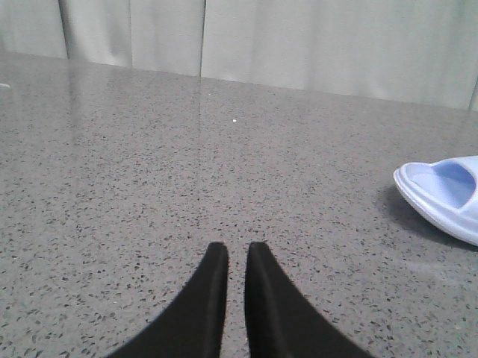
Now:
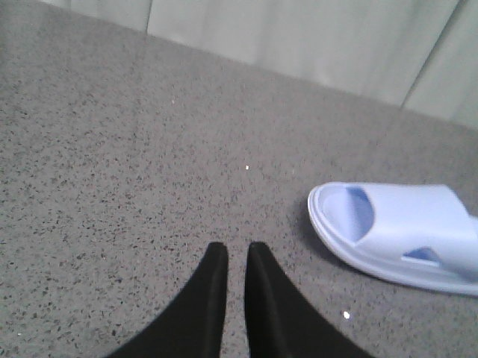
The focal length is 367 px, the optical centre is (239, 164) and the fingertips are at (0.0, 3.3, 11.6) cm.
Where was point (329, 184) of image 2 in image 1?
[413, 162]
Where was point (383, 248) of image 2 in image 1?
out of view
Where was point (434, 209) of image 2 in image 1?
out of view
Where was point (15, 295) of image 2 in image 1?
[108, 270]
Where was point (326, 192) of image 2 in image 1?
[412, 169]
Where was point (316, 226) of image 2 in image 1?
[410, 197]
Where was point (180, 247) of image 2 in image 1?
[264, 229]
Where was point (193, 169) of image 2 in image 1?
[265, 168]
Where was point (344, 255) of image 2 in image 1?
[449, 225]
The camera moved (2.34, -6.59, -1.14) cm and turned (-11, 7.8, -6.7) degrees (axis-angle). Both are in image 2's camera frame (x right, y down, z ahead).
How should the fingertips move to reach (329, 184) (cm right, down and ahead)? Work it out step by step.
Same point in image 1: (413, 162)
Lens distortion: small
With the camera's turn undone = (413, 162) rotated by (11, -7.8, 6.7) degrees = (360, 110)
Parallax in y = 110 − 184 = -74 px
Pixels from centre = 110 − 164 = -54 px
Depth = (focal length × move down − pixels from centre × move ahead) ÷ parallax = (367 × (-6.59) − (-54) × (-1.14)) ÷ (-74) = (-2418.53 − 61.56) ÷ (-74) = -2480.09 ÷ (-74) = 33.5 cm
Right of the camera = (x − centre x) × depth ÷ focal length = (329 − 239) × 33.5 ÷ 367 = 8.2 cm
Down from the camera = (y − centre y) × depth ÷ focal length = (184 − 164) × 33.5 ÷ 367 = 1.8 cm
Offset = (right, down, depth) − fingertips = (8.2, 1.8, 33.5) − (0.0, 3.3, 11.6) = (8.2, -1.5, 21.9) cm
Would closing now pinch that exact spot? no
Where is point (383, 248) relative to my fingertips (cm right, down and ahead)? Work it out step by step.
Same point in image 1: out of view, so can't triangulate
Estimated depth ≈ 28.3 cm
Right of the camera = (x − centre x) × depth ÷ focal length = (383 − 239) × 28.3 ÷ 367 = 11.1 cm
Down from the camera = (y − centre y) × depth ÷ focal length = (248 − 164) × 28.3 ÷ 367 = 6.5 cm
Offset = (right, down, depth) − fingertips = (11.1, 6.5, 28.3) − (0.0, 3.3, 11.6) = (11.1, 3.2, 16.7) cm
Would closing now pinch that exact spot? no
